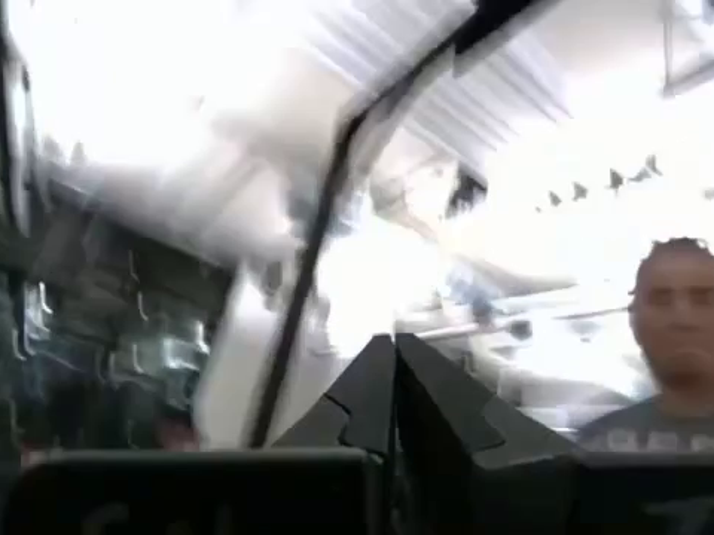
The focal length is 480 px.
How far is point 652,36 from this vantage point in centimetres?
165.5

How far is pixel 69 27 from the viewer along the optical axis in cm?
188.7

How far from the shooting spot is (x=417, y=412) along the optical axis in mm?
82

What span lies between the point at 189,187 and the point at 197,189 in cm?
4.8

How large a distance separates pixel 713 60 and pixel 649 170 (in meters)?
0.531

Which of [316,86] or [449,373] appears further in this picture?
[316,86]

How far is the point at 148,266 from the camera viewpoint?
10.485ft

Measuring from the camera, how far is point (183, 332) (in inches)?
126.30

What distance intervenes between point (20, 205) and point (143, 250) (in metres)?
0.749

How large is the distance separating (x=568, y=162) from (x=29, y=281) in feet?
9.990

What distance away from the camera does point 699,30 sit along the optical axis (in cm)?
159.5

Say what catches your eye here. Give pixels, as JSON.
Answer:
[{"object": "person", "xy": [684, 373]}]

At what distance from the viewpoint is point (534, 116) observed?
6.724ft

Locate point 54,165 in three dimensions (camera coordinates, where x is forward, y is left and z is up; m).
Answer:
(2.711, 1.739, 0.585)

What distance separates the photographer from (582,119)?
199.4 centimetres

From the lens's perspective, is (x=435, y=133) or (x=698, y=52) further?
(x=435, y=133)

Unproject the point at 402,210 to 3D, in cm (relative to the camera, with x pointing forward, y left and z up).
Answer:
(274.3, -25.5, 32.3)

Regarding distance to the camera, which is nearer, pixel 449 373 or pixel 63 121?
pixel 449 373
